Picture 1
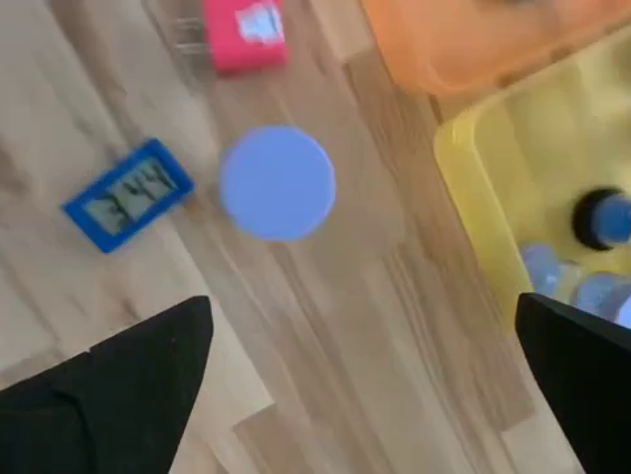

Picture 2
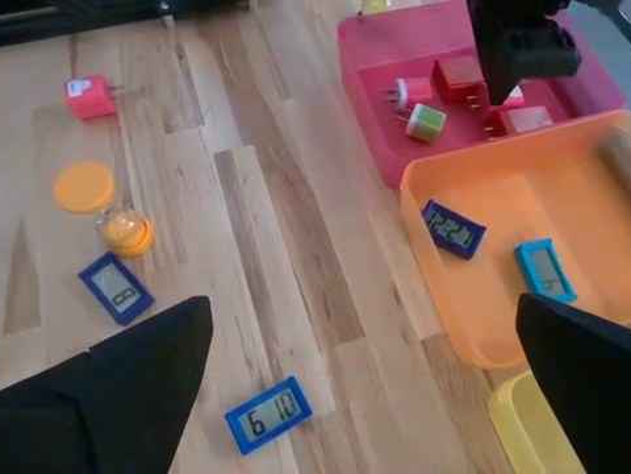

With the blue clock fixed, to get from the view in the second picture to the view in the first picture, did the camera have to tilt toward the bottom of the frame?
yes
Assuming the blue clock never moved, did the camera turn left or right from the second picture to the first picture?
right
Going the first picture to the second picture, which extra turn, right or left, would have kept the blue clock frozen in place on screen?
right
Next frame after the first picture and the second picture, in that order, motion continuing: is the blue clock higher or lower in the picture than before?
lower
